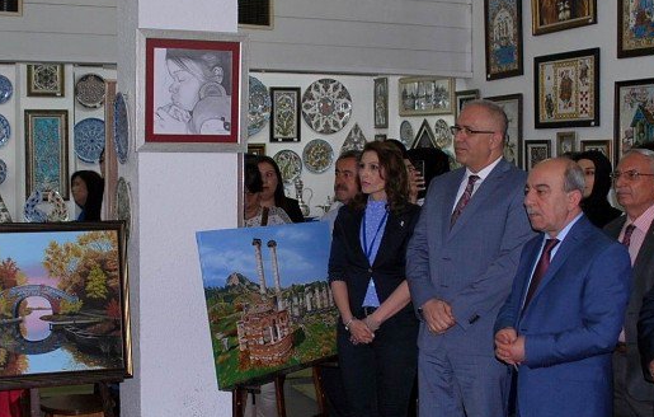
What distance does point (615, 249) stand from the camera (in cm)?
331

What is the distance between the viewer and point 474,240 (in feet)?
12.8

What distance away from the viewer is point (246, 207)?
5.53 meters

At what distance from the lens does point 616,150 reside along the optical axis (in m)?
7.26

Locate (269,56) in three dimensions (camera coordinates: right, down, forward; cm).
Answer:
(-49, -129, 843)

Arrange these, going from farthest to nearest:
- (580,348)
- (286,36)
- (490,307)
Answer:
(286,36) → (490,307) → (580,348)

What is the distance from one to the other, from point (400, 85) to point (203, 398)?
5.90m

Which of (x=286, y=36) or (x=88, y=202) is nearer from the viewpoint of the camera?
(x=88, y=202)

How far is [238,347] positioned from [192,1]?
155 cm

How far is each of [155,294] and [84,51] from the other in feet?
13.5

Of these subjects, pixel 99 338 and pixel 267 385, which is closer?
pixel 99 338

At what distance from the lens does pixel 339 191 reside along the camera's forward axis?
5.22m

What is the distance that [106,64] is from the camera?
8053mm

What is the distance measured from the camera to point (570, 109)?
769 cm

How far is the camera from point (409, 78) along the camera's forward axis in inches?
376

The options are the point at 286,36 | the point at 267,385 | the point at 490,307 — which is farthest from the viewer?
the point at 286,36

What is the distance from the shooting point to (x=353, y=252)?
4351mm

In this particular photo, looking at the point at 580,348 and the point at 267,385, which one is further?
the point at 267,385

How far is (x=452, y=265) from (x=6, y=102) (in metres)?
5.25

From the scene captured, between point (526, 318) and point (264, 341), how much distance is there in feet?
3.94

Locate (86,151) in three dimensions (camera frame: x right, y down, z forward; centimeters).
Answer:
(-200, -47, 819)

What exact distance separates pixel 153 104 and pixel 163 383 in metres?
1.24

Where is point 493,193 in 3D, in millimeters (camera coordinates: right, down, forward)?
(649, -56, 3895)
